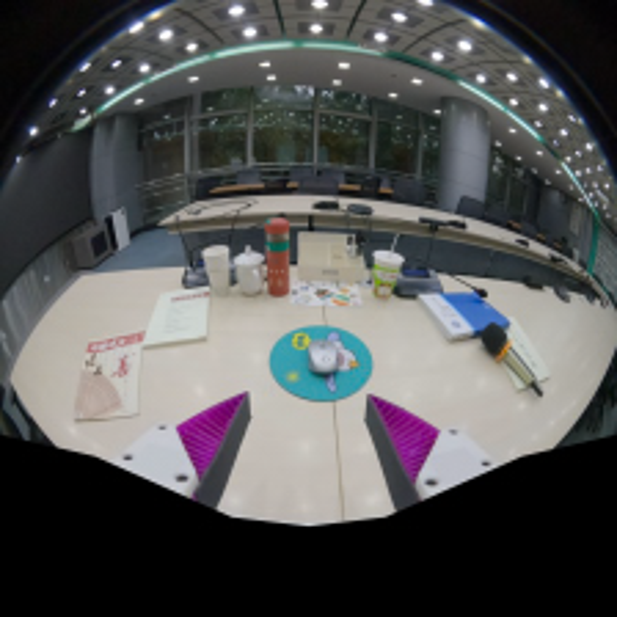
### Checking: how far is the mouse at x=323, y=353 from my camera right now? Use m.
0.479 m.

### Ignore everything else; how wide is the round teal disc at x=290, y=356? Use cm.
21.3 cm.

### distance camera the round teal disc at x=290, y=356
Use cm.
51.4 cm.

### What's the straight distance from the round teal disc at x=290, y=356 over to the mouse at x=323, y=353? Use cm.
7.9 cm.

